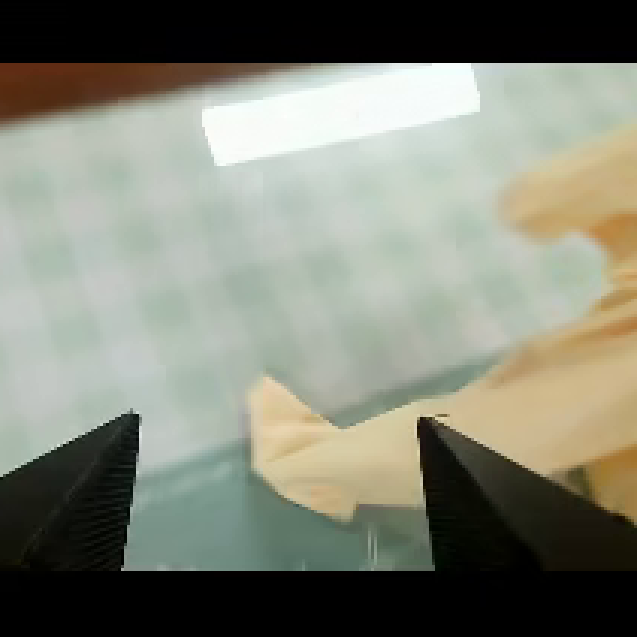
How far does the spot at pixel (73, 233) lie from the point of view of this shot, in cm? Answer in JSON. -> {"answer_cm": 62.9}
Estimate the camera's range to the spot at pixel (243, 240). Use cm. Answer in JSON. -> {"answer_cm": 66.4}
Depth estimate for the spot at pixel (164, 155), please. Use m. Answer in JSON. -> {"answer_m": 0.688}
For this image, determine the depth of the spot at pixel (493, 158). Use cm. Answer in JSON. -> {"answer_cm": 77.5}
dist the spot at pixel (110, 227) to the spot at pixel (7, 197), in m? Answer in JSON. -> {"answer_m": 0.093}
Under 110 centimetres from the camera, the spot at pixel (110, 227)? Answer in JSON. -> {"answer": true}
